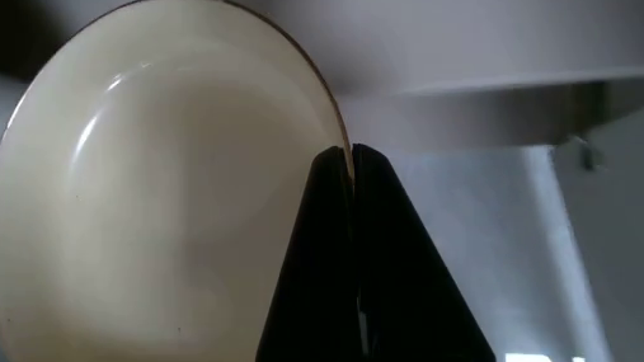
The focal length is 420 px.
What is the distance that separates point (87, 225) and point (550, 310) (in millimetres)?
714

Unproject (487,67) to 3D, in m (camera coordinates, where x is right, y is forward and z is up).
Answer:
(0.098, 0.246, 0.067)

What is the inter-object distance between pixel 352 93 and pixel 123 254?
0.533 ft

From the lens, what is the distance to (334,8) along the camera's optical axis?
27.4cm

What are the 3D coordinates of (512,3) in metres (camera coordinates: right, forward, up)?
(0.115, 0.247, 0.107)

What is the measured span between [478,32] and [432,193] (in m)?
0.483

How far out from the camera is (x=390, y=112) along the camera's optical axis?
507mm

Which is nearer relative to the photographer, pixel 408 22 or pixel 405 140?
pixel 408 22

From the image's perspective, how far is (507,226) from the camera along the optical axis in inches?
27.13

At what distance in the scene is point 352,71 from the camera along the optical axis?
10.50 inches

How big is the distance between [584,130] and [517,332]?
402 mm

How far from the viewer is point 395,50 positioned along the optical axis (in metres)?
0.261

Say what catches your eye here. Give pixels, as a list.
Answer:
- dish (155, 183)

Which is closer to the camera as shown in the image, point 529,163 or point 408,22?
point 408,22

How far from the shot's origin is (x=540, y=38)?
24.0cm

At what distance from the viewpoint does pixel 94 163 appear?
181 millimetres

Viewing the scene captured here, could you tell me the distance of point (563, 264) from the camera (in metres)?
0.674

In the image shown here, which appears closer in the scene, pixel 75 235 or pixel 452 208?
pixel 75 235
